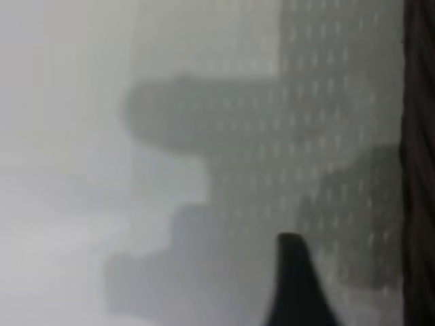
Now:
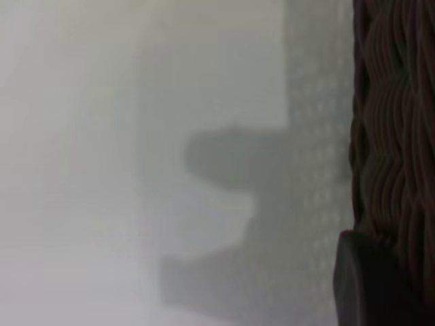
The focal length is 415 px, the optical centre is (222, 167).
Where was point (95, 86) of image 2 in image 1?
out of view
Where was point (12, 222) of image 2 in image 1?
out of view
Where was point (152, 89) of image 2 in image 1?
out of view
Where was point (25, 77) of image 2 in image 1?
out of view
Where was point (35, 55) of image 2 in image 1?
out of view
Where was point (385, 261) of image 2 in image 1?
on the gripper
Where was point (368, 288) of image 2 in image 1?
on the gripper
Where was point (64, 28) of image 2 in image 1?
out of view
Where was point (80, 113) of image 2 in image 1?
out of view
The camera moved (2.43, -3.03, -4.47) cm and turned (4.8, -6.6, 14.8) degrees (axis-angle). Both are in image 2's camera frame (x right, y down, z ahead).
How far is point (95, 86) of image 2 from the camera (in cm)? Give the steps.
In image 1: out of view, so can't triangulate
Depth by eye ≈ 24.5 cm
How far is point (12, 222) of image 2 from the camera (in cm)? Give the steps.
In image 1: out of view, so can't triangulate
Depth by eye ≈ 25.0 cm
